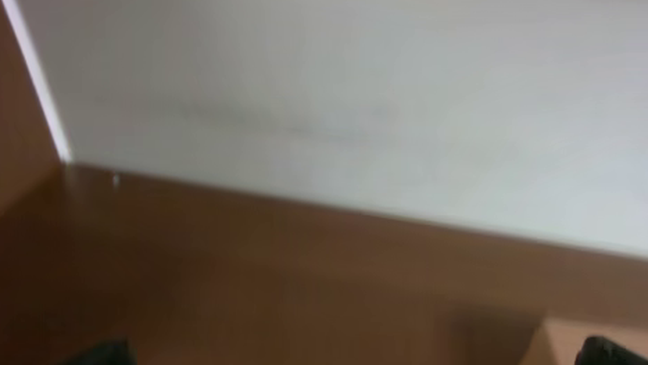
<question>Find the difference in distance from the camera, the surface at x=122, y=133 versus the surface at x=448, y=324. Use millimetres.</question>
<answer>209 millimetres.</answer>
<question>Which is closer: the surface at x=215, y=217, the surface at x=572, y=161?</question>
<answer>The surface at x=572, y=161.</answer>
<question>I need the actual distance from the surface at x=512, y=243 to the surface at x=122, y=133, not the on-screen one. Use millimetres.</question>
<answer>639 millimetres.</answer>
